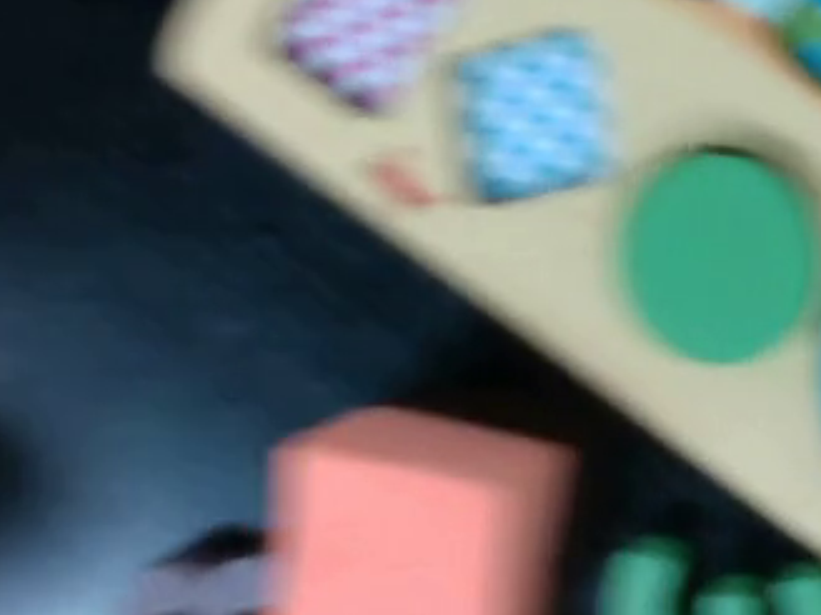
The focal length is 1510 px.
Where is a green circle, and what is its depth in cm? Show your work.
Location: (722, 233)
Edge pixels: (724, 153), (724, 361)
Span in pixels = 361 − 153 = 208 px
Physical span ≈ 3.5 cm
Depth = focal length × physical span / span in pixels = 1510 × 3.5 / 208 = 25.4 cm
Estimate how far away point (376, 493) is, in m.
0.252
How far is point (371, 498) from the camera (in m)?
0.253
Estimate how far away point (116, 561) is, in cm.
29.7
